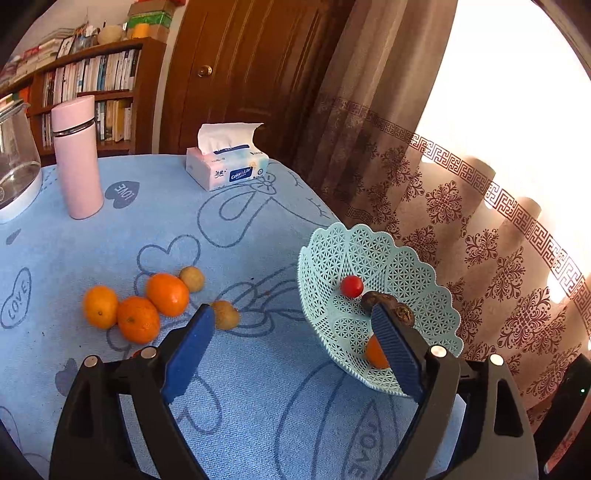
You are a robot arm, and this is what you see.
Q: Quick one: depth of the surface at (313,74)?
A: Close to 96.2 cm.
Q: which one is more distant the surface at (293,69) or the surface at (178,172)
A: The surface at (293,69), it's more distant.
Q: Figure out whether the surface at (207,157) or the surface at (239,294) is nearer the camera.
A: The surface at (239,294) is closer.
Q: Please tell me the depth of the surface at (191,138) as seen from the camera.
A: 106.0 cm or so.
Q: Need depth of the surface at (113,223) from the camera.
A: 22.8 cm, roughly.
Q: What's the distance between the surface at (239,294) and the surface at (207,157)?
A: Close to 22.9 cm.
